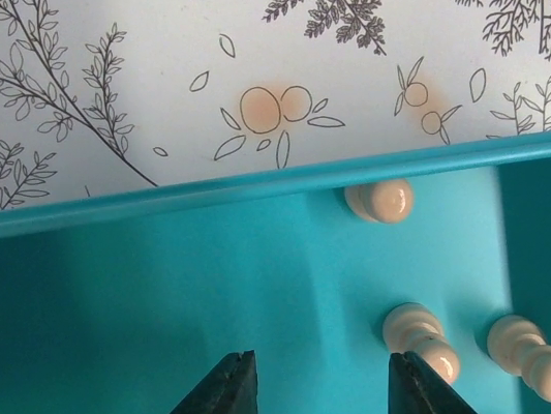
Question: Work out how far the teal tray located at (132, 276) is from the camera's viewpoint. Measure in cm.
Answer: 12.9 centimeters

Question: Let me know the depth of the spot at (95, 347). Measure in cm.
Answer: 13.1 centimeters

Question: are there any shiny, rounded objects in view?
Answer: yes, there are a few shiny beige ones with rounded ends.

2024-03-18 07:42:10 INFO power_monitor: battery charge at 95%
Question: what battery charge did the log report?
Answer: 95%

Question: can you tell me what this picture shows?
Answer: a gripper's dark fingers reach over a teal tray holding three smooth beige knobbly pieces, with a white plant-patterned surface behind it.

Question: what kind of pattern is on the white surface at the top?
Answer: leafy branches and round fruit or berries

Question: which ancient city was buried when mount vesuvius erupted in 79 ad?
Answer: pompeii was buried by the eruption, along with nearby towns like herculaneum.

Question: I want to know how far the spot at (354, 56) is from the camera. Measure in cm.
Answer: 12.2 centimeters

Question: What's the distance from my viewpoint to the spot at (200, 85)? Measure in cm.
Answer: 12.5 centimeters

